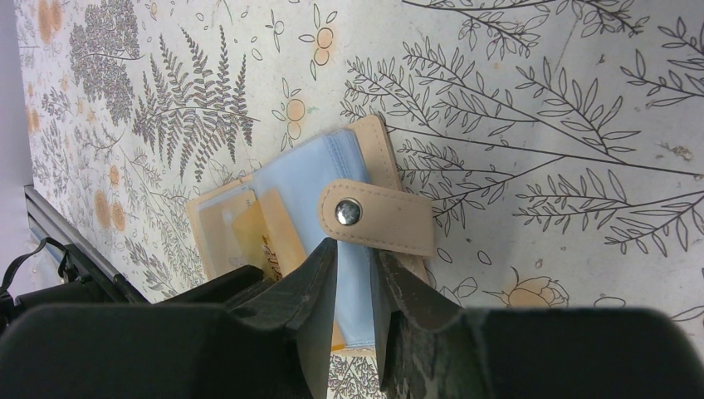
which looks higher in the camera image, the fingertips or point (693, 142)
point (693, 142)
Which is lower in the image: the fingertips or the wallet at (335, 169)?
the fingertips
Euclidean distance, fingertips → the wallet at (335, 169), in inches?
1.3 in
